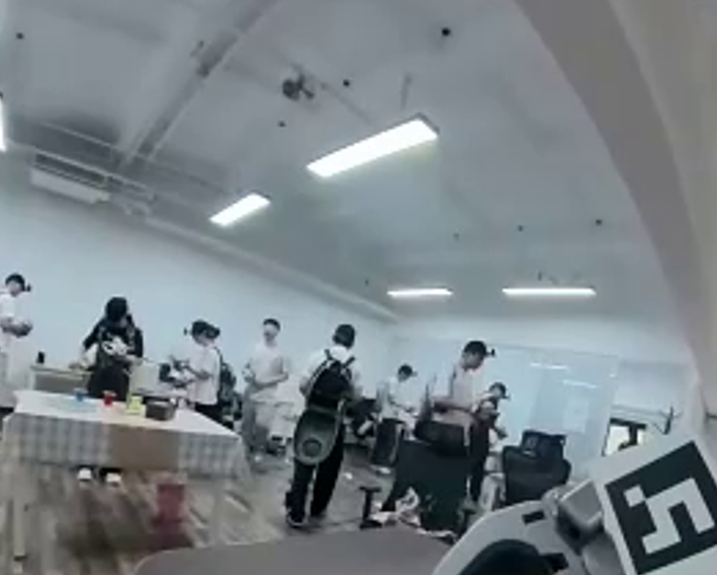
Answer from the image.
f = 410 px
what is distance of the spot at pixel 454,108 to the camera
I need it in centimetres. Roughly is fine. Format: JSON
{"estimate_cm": 348}
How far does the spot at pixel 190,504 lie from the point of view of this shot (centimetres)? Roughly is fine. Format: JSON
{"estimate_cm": 268}
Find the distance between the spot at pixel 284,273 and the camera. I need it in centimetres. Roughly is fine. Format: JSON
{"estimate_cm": 622}
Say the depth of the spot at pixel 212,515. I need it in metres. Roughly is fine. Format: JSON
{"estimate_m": 2.18}
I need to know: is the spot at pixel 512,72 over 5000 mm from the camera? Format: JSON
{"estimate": false}
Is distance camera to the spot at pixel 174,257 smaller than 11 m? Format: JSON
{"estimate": true}
